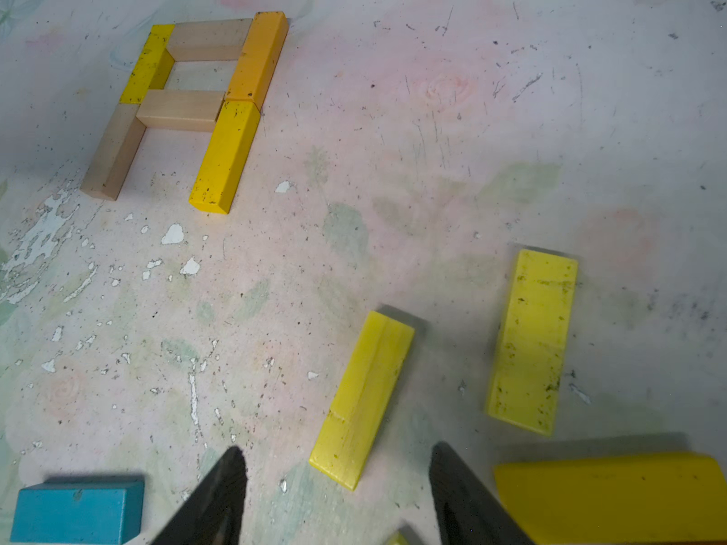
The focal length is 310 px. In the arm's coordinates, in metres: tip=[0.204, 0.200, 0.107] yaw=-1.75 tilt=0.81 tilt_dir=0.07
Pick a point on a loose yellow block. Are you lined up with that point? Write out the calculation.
Loose yellow block: at (361, 401)
Going straight down, the gripper lands at: (369, 427)
Gap right in the image ≈ -0.003 m
Gap up in the image ≈ 0.013 m
Image right, in the arm's axes = (cos(yaw), sin(yaw)) = (cos(-1.75), sin(-1.75)) = (-0.178, -0.984)
Image up, in the arm's axes = (-sin(yaw), cos(yaw)) = (0.984, -0.178)
Move = gap right * image right + gap up * image up = -0.003 * (-0.178, -0.984) + 0.013 * (0.984, -0.178) = (0.013, 0.001) m
New position = tip + move = (0.204, 0.200) + (0.013, 0.001) = (0.217, 0.201) m
Distance to move = sqrt(0.013^2 + 0.001^2) = 0.013 m
Lined up (within 0.02 m)? 0.013 < 0.02, so yes
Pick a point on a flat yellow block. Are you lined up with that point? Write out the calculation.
Flat yellow block: at (531, 340)
Going straight down, the gripper lands at: (369, 427)
Gap right in the image ≈ 0.089 m
Gap up in the image ≈ 0.043 m
Image right, in the arm's axes = (cos(yaw), sin(yaw)) = (cos(-1.75), sin(-1.75)) = (-0.178, -0.984)
Image up, in the arm's axes = (-sin(yaw), cos(yaw)) = (0.984, -0.178)
Move = gap right * image right + gap up * image up = 0.089 * (-0.178, -0.984) + 0.043 * (0.984, -0.178) = (0.026, -0.095) m
New position = tip + move = (0.204, 0.200) + (0.026, -0.095) = (0.230, 0.105) m
Distance to move = sqrt(0.026^2 + (-0.095)^2) = 0.098 m
Lined up (within 0.02 m)? 0.098 >= 0.02, so no
